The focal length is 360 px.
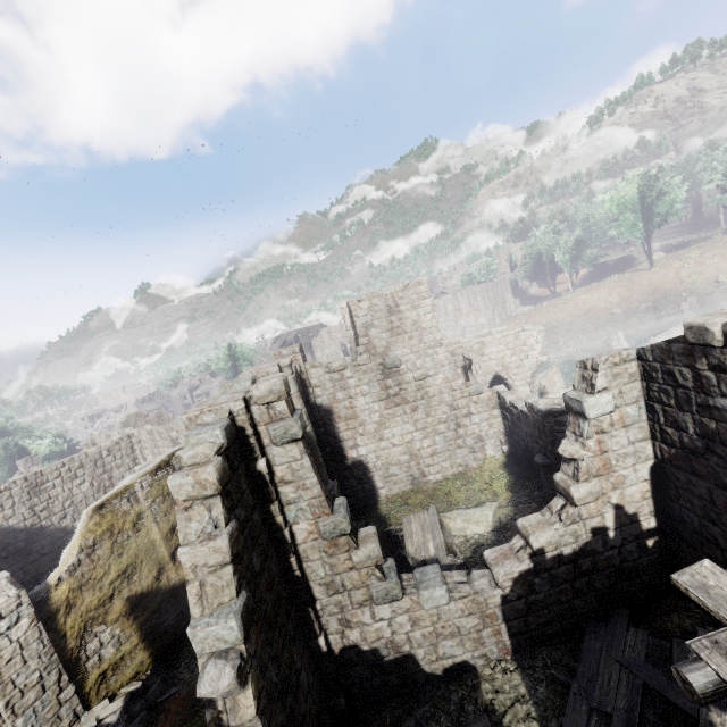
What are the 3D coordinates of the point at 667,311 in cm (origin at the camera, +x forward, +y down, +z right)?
(4034, -574, 3372)

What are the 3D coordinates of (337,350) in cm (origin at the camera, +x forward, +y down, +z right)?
(6244, -224, -439)

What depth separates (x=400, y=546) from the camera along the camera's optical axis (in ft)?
46.1

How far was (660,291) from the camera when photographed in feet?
143

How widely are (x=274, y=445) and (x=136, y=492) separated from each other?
27.3 ft

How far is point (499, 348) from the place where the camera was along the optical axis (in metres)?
22.5

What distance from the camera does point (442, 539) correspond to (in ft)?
41.8

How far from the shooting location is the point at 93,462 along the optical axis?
20.2 meters

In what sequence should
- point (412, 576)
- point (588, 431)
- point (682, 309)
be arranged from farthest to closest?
point (682, 309)
point (412, 576)
point (588, 431)

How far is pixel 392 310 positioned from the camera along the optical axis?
21.6m

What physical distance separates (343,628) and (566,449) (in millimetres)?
6683

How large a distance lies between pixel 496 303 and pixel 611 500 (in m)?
48.0

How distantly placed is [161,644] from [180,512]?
1098 centimetres

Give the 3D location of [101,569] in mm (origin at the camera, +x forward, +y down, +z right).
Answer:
(11562, 6558, -8329)

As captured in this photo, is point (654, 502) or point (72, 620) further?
point (72, 620)

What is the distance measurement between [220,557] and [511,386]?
20.9 m

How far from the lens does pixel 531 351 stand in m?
22.4

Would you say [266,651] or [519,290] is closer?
[266,651]

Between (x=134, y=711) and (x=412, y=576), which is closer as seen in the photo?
(x=412, y=576)

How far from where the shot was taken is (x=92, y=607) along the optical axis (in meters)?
11.2

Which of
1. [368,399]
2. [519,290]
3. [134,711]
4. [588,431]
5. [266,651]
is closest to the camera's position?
[266,651]

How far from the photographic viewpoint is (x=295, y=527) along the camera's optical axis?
26.8 ft

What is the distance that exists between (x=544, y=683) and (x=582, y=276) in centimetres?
7589
